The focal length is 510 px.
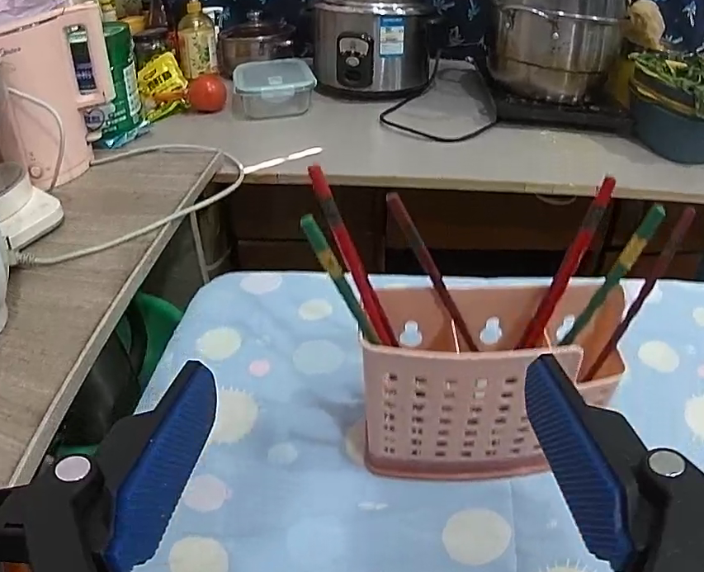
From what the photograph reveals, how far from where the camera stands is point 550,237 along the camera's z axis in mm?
867

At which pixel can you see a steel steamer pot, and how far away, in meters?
(560,9), 0.712 meters

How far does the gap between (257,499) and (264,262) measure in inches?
25.02

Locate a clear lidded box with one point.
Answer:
[273,89]

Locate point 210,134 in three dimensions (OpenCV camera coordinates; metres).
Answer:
(-0.248, -0.260, 0.833)

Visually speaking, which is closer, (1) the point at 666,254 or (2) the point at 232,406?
(1) the point at 666,254

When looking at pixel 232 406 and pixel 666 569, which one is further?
pixel 232 406

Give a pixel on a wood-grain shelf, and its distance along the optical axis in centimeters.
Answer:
(36, 352), 39.4 centimeters

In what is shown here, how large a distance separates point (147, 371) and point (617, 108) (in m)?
0.951

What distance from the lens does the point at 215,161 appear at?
27.28 inches

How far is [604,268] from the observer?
3.062 ft

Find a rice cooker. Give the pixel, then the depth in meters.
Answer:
(370,30), 0.840 meters

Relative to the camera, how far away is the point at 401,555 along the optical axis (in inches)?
12.94

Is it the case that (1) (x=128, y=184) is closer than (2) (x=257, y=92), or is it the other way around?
(1) (x=128, y=184)

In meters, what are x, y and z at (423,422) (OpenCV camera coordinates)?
(0.048, 0.094, 0.337)

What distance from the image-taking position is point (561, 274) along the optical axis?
320 mm

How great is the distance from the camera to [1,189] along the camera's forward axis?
1.668ft

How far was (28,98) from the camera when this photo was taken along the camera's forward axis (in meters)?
0.508

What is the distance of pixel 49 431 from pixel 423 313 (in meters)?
0.306

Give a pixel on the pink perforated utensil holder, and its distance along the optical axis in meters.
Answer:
(470,409), 0.323 meters

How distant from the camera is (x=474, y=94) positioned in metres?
0.992

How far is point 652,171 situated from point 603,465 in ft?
2.710

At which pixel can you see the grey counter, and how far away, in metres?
(449, 162), 0.732 metres
